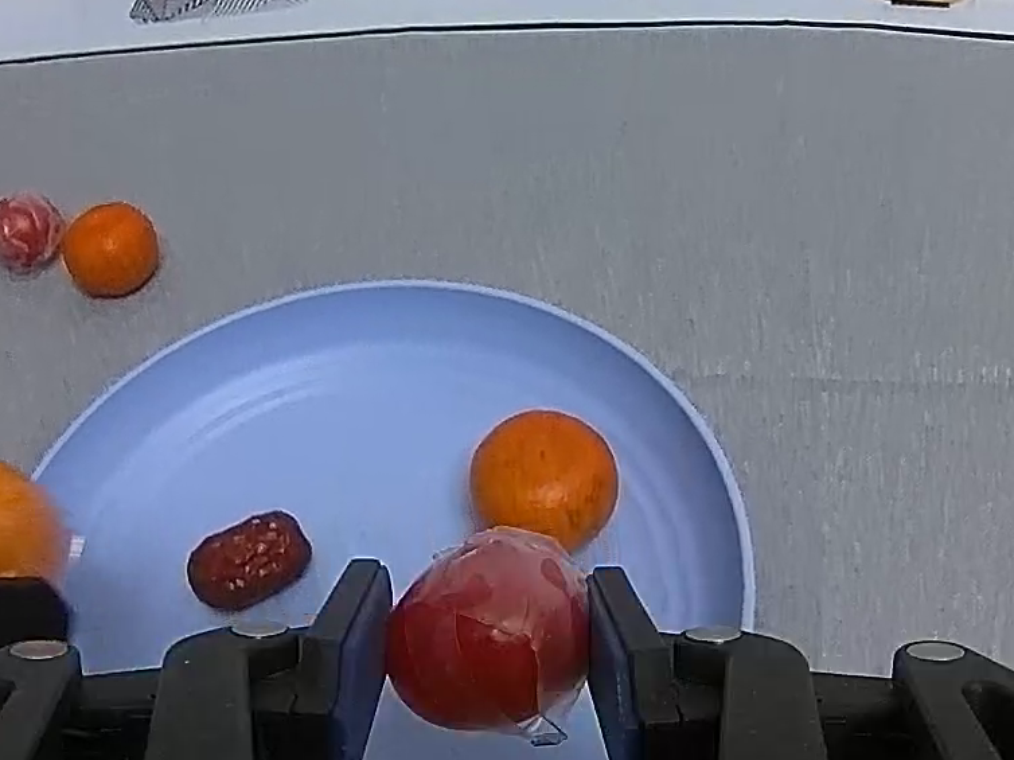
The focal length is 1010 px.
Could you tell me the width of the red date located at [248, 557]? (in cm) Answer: 2.2cm
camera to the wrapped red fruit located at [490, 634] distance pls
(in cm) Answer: 12.8cm
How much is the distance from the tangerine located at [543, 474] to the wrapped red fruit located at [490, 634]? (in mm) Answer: 124mm
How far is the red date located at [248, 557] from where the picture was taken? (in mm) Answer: 255mm
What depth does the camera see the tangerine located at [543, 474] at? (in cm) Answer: 25.1cm
